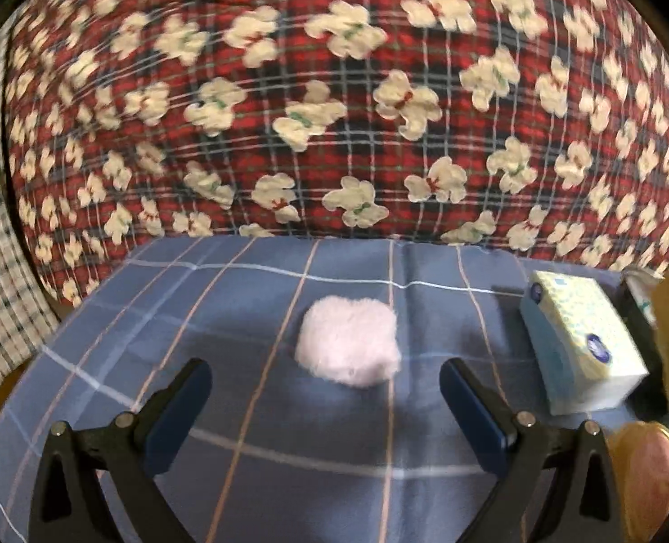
Which sits in front relative to the camera, point column 478, row 384 or point column 466, row 271?
Answer:
Comparing how far point column 478, row 384 and point column 466, row 271 are from the camera, the nearer is point column 478, row 384.
How much more remote from the camera is point column 132, row 100 than point column 541, row 393?
Answer:
How much farther point column 132, row 100 is than point column 541, row 393 from the camera: 7.5 centimetres.
How far does point column 173, row 490 lie from the point of view of this shot?
Answer:
Relative to the camera, point column 173, row 490 sits at a depth of 10.3 centimetres.
For this image, determine the depth of point column 487, row 434.
Answer:
The camera is separated from point column 487, row 434 by 6.5 centimetres.
depth from camera for point column 334, row 240
Answer:
The picture puts point column 334, row 240 at a depth of 34.3 centimetres.
Could you work out the distance between point column 334, row 240 and point column 466, row 271?
Answer:
From point column 334, row 240 to point column 466, row 271 it is 16.6 centimetres.
